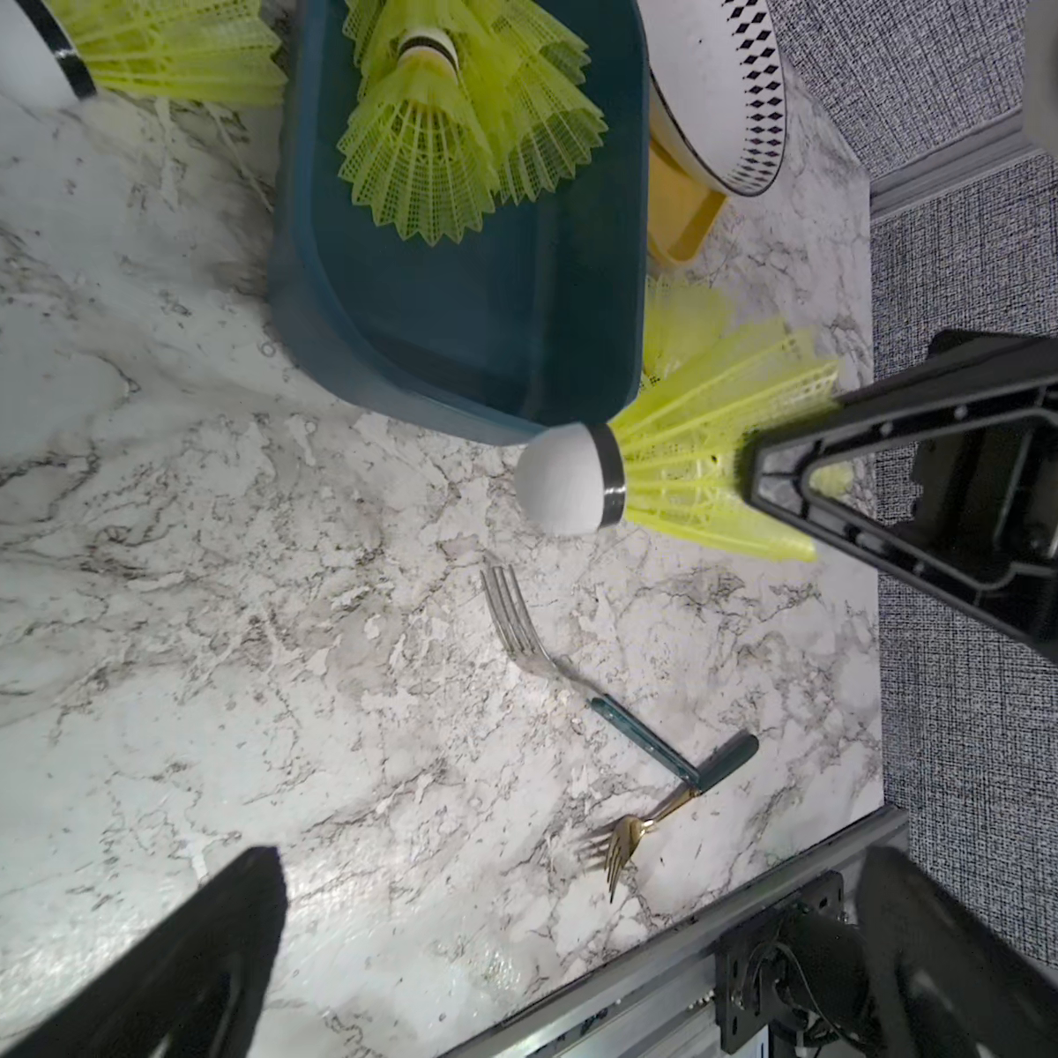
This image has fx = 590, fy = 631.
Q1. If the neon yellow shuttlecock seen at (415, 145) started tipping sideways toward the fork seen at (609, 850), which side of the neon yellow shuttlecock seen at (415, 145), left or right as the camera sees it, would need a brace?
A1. Right.

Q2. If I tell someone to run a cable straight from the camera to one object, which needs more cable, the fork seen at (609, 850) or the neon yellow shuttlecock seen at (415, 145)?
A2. The fork.

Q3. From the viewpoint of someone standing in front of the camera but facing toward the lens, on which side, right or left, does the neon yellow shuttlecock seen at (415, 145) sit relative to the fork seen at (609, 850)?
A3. Right.

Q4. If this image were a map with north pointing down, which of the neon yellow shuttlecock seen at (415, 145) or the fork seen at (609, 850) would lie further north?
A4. The fork.

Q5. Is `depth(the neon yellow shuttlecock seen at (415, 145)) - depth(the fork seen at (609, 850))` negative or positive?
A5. Negative.

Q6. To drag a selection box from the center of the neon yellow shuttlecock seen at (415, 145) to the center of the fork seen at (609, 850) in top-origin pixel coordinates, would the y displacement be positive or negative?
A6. Positive.

